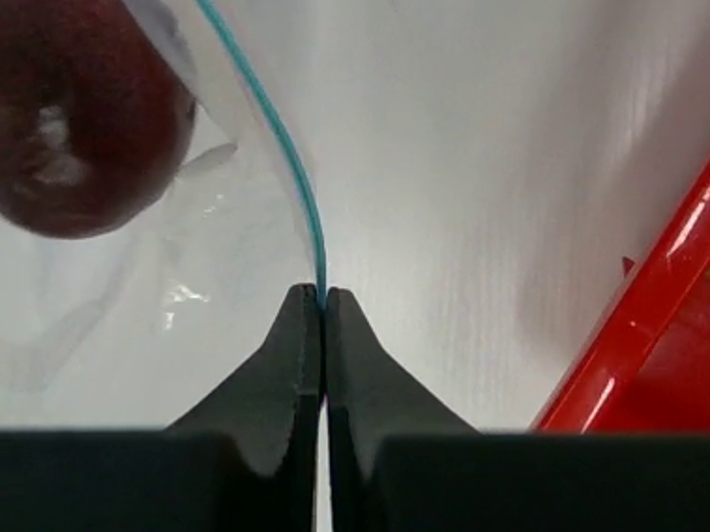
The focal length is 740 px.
<question>How far is the spot at (x=652, y=118) from me, looking through this camera? I need it in cm.</question>
<answer>25.5 cm.</answer>
<question>What's the camera-distance offset of the spot at (x=231, y=323) beyond the spot at (x=557, y=212)? I need it in cm.</question>
<answer>5.3 cm.</answer>
<question>Identify the one closer to the camera: the spot at (x=662, y=107) or the spot at (x=102, y=73).</question>
<answer>The spot at (x=102, y=73).</answer>
<question>Estimate how far the spot at (x=652, y=118) lies from the spot at (x=557, y=212) in the physical scene. I need it in cm.</question>
<answer>4.7 cm.</answer>
